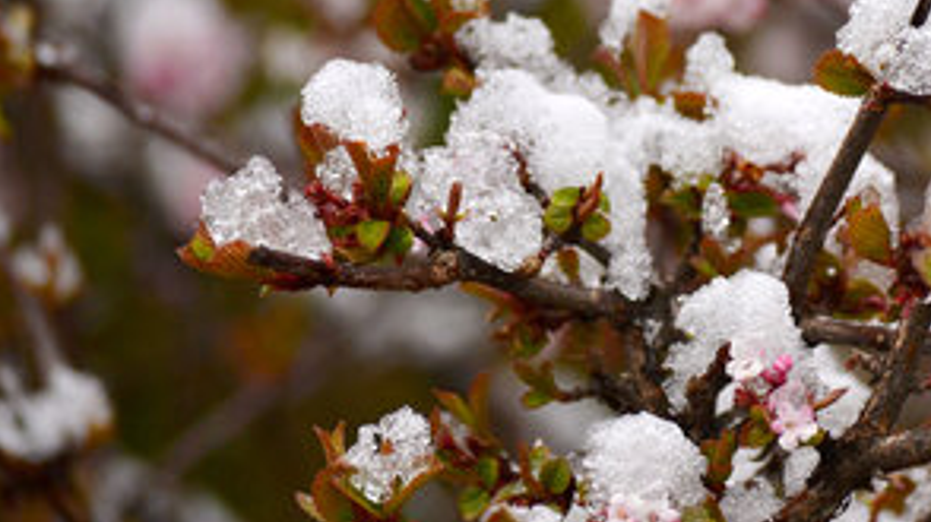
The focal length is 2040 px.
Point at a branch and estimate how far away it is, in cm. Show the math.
Pixel: (438, 279)
Edges: (248, 261), (631, 302)
Size in pixels = sqrt((631 - 248)^2 + (302 - 261)^2) = 385 px
Actual size: about 7.2 cm
Distance = focal length * actual size / size in pixels = 2040 * 7.2 / 385 = 38.2 cm
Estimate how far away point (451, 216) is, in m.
0.379
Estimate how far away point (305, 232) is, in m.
0.380
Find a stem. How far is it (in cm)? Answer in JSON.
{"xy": [843, 175], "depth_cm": 38.4}
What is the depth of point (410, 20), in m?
0.433
